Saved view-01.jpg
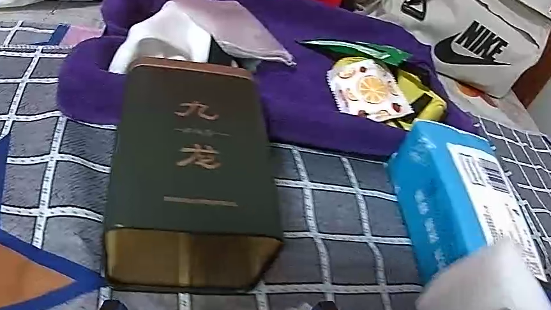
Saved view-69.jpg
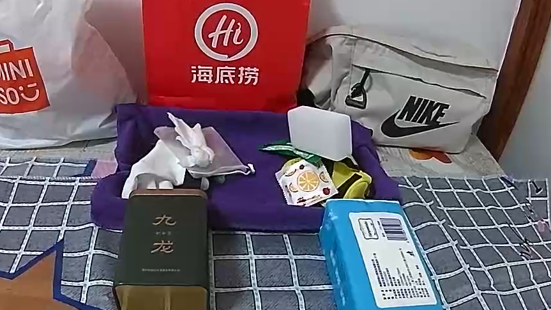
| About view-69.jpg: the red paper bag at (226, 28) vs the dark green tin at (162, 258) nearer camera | The dark green tin. |
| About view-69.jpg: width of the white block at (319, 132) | 5.5 cm. |
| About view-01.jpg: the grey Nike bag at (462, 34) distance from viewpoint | 39.6 cm. |
